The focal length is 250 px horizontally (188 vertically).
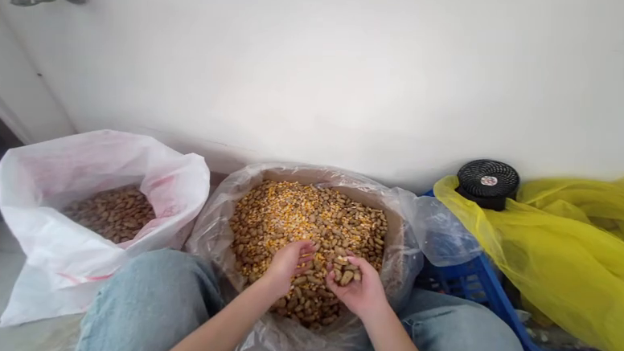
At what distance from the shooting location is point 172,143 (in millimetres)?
741

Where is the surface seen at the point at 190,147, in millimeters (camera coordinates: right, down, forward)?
(-361, -115, 754)

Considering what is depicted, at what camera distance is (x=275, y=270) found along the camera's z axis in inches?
16.21

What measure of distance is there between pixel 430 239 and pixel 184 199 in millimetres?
596

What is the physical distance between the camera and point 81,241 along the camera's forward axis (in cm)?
43.0

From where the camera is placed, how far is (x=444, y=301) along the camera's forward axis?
0.562 metres

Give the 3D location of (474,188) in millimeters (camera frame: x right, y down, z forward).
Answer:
(438, 43, 698)

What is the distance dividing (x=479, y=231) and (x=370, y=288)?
30.5cm

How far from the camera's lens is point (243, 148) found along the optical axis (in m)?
0.749

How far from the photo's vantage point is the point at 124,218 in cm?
77.2

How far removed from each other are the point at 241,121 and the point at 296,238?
426mm

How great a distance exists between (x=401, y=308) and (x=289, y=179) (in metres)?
0.466

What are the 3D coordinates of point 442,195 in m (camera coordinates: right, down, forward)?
(0.328, 0.062, 0.655)

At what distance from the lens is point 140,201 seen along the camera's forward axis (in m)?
0.811

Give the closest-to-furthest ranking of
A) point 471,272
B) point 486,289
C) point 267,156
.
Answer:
point 486,289
point 471,272
point 267,156

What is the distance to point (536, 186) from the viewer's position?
71.9 centimetres

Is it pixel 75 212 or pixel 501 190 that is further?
pixel 75 212

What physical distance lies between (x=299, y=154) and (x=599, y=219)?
0.893m

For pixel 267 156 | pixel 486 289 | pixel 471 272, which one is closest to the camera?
pixel 486 289

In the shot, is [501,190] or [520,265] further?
[501,190]

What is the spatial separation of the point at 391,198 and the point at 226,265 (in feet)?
1.476

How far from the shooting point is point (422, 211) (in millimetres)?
678

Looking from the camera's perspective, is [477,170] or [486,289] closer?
[486,289]
